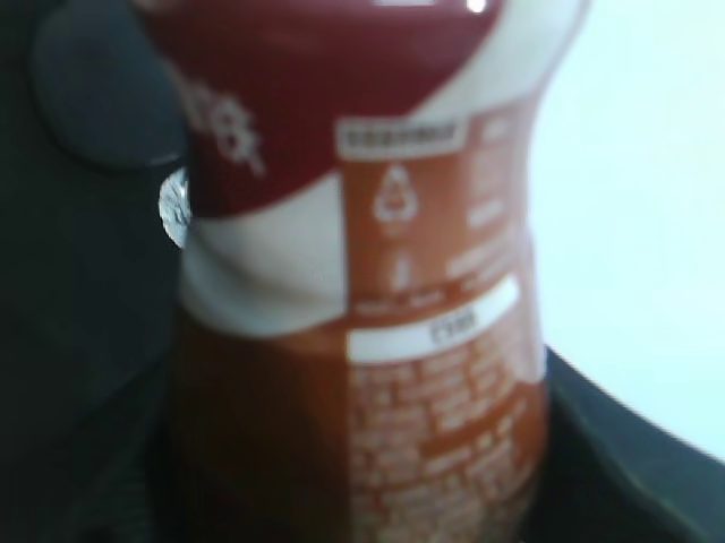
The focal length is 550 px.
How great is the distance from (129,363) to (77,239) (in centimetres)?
7.0

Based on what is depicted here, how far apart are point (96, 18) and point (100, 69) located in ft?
0.082

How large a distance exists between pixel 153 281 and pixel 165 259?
19 millimetres

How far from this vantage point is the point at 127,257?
0.997ft

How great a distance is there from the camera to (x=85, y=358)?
0.267m

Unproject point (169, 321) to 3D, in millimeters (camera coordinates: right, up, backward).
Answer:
(-115, -42, -327)

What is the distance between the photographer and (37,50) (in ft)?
0.870

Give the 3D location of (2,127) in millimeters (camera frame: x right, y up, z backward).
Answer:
(-159, 54, -246)

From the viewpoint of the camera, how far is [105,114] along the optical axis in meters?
0.283

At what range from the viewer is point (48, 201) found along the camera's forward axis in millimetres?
262

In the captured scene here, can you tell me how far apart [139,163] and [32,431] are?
0.141m

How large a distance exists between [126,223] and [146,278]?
0.108 feet

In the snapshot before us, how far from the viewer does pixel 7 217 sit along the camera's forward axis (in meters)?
0.241

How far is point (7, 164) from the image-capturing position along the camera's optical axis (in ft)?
0.805

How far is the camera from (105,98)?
282 mm

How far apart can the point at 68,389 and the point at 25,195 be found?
9.0cm

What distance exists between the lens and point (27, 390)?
0.770 ft

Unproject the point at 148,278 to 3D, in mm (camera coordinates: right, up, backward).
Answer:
(-123, -16, -318)
